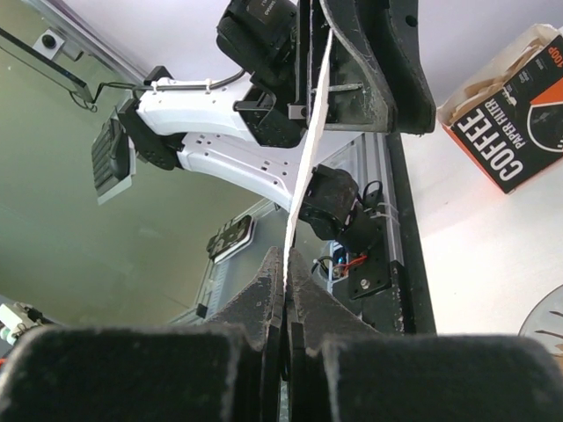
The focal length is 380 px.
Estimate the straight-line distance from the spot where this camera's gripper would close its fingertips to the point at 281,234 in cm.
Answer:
69.1

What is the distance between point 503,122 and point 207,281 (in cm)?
76.8

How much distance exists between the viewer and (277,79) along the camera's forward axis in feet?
1.103

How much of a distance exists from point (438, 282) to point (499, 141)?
0.181m

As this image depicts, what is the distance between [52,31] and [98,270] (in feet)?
2.862

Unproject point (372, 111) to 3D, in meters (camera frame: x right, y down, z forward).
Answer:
(0.045, -0.050, 0.188)

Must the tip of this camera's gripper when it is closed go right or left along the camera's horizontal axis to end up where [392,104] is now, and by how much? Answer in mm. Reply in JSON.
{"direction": "right", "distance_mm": 50}

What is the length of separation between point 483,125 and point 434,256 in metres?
0.176

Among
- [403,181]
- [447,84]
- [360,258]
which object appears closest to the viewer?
[360,258]

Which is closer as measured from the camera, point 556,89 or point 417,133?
point 417,133

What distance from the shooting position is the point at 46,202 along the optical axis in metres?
1.186

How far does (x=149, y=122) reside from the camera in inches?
19.96

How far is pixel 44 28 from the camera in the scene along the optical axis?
2.399 ft

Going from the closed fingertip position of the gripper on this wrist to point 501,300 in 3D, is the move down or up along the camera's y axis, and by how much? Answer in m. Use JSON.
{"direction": "down", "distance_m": 0.078}

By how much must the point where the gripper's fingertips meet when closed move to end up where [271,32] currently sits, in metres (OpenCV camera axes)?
(-0.009, -0.158, 0.150)

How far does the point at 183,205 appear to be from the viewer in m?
1.126

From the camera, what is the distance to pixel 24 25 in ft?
2.381

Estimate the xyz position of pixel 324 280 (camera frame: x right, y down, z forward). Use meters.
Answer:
(0.072, 0.116, 0.635)

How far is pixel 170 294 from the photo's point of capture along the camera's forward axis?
4.567 feet

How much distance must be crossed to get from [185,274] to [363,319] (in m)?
0.918

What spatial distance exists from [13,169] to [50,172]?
111 millimetres

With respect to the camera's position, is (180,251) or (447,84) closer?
(447,84)

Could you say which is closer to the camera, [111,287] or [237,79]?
[237,79]

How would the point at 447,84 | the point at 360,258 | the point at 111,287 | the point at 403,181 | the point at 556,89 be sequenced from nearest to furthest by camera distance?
the point at 556,89 < the point at 360,258 < the point at 403,181 < the point at 447,84 < the point at 111,287

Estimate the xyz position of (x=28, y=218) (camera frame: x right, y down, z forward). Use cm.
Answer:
(-82.1, 2.4, 123.7)

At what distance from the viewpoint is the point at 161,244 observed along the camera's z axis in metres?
1.243

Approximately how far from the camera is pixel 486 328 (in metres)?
0.390
